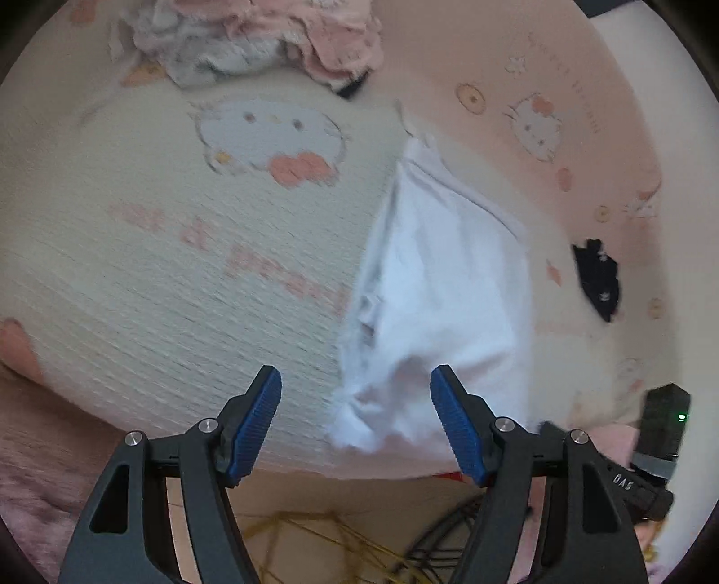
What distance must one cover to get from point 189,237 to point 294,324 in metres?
0.09

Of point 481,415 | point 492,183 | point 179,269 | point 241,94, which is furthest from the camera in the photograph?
point 492,183

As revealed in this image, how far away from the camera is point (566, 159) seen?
1.526 ft

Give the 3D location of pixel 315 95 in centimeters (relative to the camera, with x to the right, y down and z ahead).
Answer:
(-4.5, -22.3, 24.2)

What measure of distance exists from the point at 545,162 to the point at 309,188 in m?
0.59

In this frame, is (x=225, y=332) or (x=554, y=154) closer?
(x=225, y=332)

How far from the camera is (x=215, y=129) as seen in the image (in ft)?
0.59

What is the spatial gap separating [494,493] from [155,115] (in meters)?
0.32

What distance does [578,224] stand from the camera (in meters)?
0.54

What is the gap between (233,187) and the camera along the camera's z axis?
17.8 cm

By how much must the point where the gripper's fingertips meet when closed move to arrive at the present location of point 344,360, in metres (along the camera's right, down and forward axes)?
(-0.008, 0.007, 0.051)

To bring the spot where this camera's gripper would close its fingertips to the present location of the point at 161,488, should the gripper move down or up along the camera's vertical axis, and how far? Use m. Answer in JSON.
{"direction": "down", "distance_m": 0.026}

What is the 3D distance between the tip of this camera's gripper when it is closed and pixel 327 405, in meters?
0.05

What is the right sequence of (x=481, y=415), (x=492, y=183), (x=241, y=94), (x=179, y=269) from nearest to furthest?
(x=481, y=415) → (x=179, y=269) → (x=241, y=94) → (x=492, y=183)

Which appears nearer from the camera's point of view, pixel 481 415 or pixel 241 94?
pixel 481 415

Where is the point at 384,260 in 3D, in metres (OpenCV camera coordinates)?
(0.022, -0.030, 0.216)

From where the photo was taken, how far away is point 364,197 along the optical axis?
230 millimetres

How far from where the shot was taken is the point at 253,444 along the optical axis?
0.08 metres

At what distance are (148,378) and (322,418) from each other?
112 mm

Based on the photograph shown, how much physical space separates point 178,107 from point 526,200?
524 millimetres

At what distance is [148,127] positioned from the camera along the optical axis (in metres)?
0.15

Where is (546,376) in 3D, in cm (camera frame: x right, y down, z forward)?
(25.0, 10.4, 29.1)

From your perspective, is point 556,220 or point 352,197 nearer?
point 352,197

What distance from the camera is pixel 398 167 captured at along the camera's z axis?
0.865ft

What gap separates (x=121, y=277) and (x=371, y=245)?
0.19m

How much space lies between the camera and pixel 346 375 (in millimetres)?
179

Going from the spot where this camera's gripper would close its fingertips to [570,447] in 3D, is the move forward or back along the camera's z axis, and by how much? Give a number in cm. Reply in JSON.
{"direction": "back", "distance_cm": 7.3}
